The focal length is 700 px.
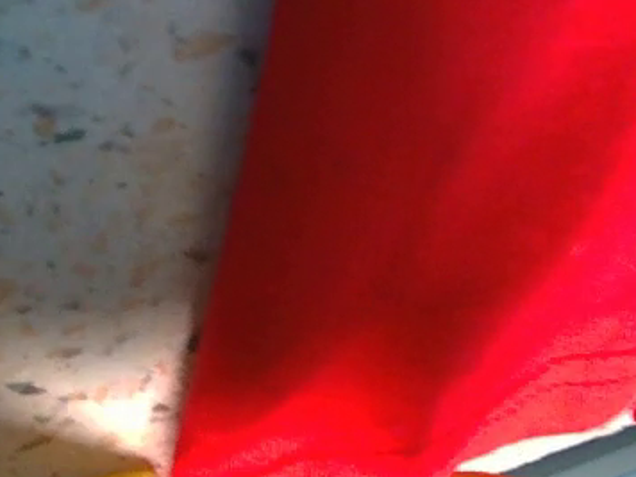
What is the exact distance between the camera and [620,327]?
111 millimetres

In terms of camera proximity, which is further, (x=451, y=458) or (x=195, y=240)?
(x=451, y=458)

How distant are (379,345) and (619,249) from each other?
0.036m

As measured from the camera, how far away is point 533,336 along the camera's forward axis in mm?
94

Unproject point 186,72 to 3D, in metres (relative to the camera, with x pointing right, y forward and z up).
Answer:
(-0.010, 0.054, 0.013)

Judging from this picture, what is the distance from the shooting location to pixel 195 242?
66 mm

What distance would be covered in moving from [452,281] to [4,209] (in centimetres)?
4.9

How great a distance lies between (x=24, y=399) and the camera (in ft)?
0.227

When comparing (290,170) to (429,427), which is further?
(429,427)

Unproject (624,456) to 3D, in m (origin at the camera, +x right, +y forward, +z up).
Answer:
(0.097, 0.221, -0.069)

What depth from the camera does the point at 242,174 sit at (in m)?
0.062

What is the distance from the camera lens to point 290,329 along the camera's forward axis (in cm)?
7.5

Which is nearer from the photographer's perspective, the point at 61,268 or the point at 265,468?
the point at 61,268

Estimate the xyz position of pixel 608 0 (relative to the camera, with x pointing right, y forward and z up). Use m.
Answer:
(0.026, 0.065, 0.022)

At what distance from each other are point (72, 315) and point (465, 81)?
0.139ft

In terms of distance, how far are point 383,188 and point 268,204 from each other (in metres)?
0.011

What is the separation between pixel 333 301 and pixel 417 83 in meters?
0.025

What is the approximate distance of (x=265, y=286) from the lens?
0.234 feet

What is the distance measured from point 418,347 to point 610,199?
28 millimetres

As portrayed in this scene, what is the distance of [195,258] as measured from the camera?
0.222 ft

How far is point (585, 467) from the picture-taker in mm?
209
